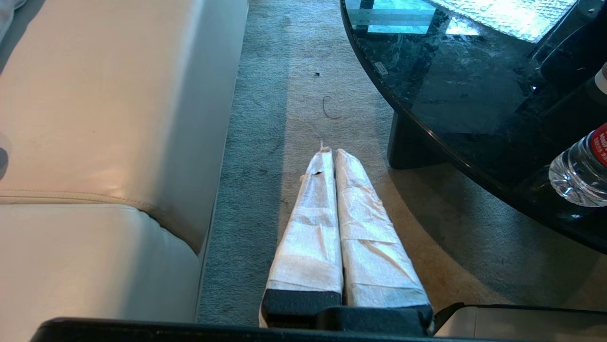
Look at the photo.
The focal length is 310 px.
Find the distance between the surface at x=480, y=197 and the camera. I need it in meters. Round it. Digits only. 0.82
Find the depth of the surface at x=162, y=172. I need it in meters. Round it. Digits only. 0.40
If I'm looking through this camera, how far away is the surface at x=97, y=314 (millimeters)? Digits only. 300
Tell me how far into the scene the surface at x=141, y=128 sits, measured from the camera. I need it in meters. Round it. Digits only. 0.41
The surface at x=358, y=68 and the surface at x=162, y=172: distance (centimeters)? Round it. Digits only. 83
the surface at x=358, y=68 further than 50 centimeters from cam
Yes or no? Yes
